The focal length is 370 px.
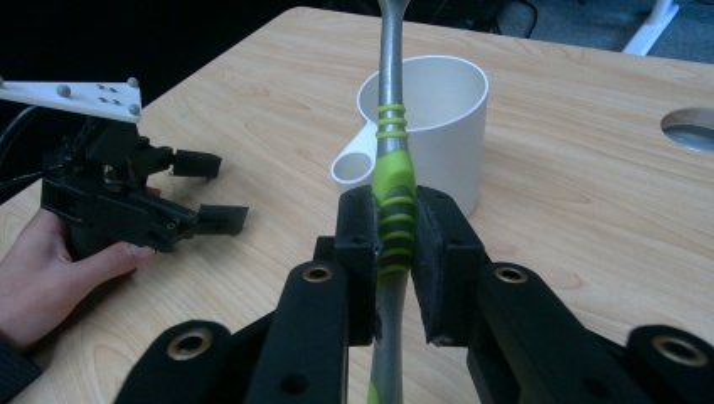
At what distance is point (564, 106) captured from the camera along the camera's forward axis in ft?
1.037

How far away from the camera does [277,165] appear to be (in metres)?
0.351

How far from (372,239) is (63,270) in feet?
0.898

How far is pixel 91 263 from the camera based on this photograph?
0.257m

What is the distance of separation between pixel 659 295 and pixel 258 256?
26.0 cm

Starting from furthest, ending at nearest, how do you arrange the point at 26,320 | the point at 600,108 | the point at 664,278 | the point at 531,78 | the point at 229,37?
the point at 229,37 → the point at 531,78 → the point at 600,108 → the point at 26,320 → the point at 664,278

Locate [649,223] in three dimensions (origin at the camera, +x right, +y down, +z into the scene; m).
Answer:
(0.188, 0.014, 0.233)

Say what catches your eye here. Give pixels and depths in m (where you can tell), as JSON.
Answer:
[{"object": "cup", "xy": [430, 127]}, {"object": "toothbrush", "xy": [391, 159], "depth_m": 0.100}]

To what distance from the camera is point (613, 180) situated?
258 mm

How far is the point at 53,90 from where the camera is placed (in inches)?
8.19

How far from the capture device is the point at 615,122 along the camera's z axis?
29.3 centimetres

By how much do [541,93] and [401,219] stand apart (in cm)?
30.3

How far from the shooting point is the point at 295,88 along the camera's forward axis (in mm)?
434

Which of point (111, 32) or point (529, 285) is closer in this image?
point (529, 285)

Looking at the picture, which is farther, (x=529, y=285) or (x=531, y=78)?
(x=531, y=78)

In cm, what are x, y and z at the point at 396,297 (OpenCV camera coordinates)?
(1.1, 2.6, 9.8)

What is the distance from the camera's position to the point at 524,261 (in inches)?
9.24

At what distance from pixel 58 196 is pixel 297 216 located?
160 mm
